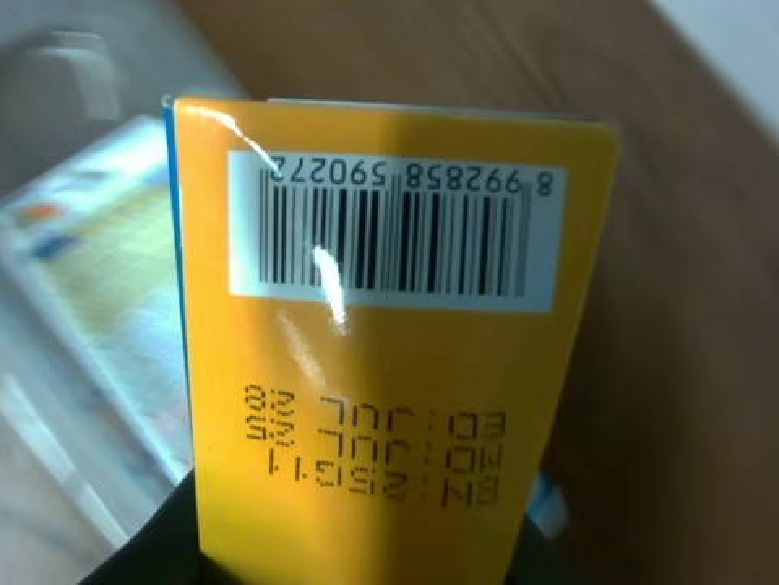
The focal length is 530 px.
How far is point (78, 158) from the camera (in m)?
0.290
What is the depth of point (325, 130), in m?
0.051
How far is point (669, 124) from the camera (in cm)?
38.7
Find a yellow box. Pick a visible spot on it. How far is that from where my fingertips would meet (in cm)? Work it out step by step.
Where the fingertips would meet: at (344, 484), depth: about 9.5 cm
Yellow box: at (391, 226), depth: about 5.2 cm
Ahead = object depth - fingertip depth = 5.2 - 9.5 = -4.3 cm
Right of the fingertips: about 0.5 cm
Down from the fingertips: about -4.1 cm
Total distance = sqrt(ahead^2 + right^2 + down^2) = sqrt((-4.3)^2 + 0.5^2 + (-4.1)^2) = 6.0 cm
